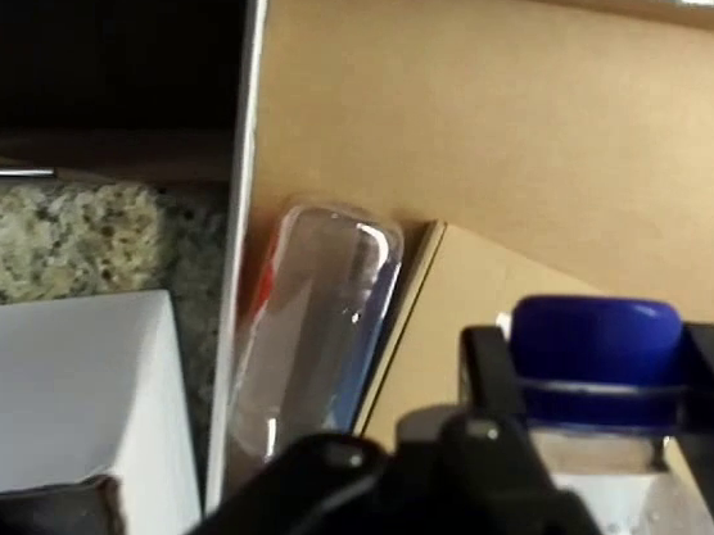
Where along the depth axis is the spot at pixel column 78, row 325, counting from the camera?
(a) 0.46m (b) 0.09m (c) 0.16m (d) 0.27m
(a)

Give me the difference in range between the spot at pixel column 191, row 309 and the spot at pixel column 593, row 308, the first being farther.
(a) 0.37m (b) 0.20m
(a)

what depth is the spot at pixel column 464, row 263 at
(a) 0.51m (b) 0.82m
(a)

Tell me how far into the scene the spot at pixel column 317, row 264 sits, measured from the camera.
(a) 1.80m (b) 0.94m (c) 0.50m (d) 3.43m
(c)

